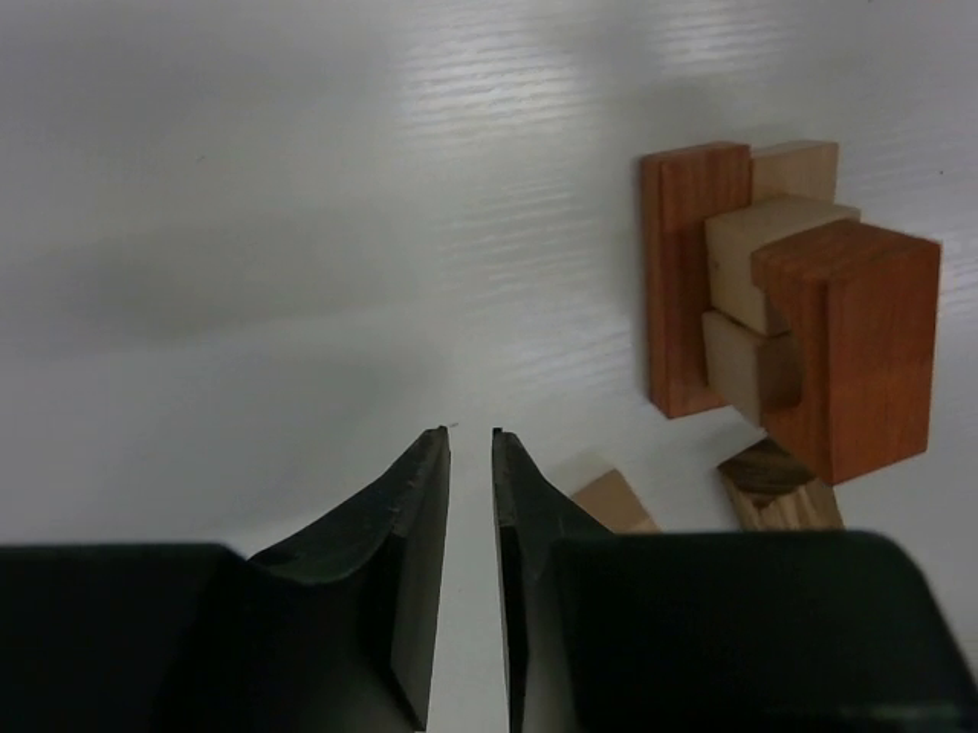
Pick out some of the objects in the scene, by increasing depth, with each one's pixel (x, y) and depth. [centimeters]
light wooden block: [859, 301]; 13.4 cm
light wooden block: [732, 238]; 16.9 cm
light wooden block: [754, 371]; 17.4 cm
reddish-brown wooden plank: [680, 190]; 17.7 cm
light wooden block: [804, 168]; 18.3 cm
light wooden block: [766, 486]; 22.4 cm

